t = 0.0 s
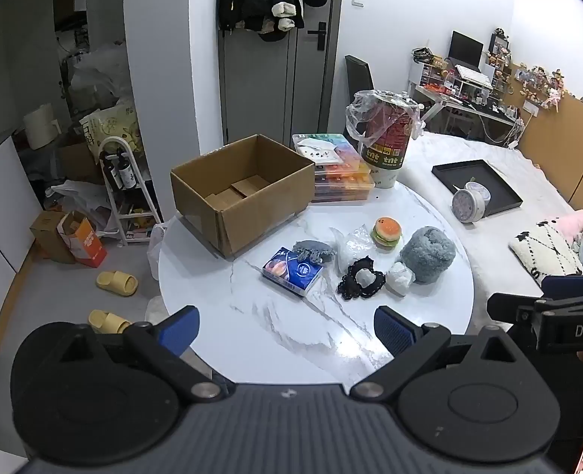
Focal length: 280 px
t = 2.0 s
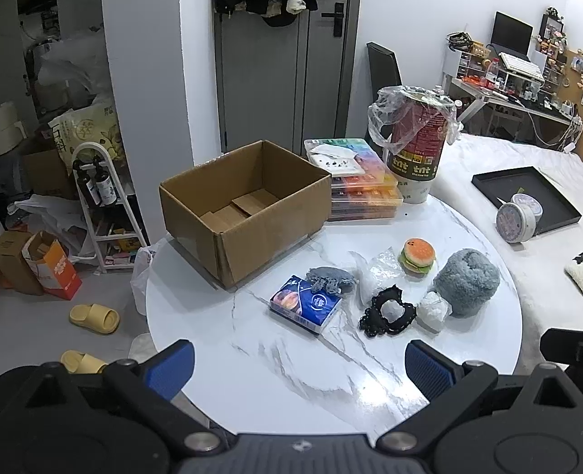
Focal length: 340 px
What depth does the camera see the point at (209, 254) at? 0.406m
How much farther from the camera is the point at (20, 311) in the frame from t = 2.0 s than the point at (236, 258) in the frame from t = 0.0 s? 0.732m
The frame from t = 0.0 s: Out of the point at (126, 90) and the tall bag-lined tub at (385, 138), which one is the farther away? the point at (126, 90)
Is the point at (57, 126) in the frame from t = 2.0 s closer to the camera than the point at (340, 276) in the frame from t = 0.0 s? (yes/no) no
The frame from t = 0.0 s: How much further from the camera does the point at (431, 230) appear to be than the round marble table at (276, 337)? 0.077m
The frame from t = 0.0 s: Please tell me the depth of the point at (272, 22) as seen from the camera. 1.300m
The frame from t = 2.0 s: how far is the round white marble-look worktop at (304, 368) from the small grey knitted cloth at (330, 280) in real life 0.119m
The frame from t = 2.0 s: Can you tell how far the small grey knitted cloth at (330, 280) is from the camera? 0.423m
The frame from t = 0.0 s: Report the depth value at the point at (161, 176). 1.139m
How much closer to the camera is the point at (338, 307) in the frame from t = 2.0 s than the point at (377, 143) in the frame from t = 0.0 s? 0.123m
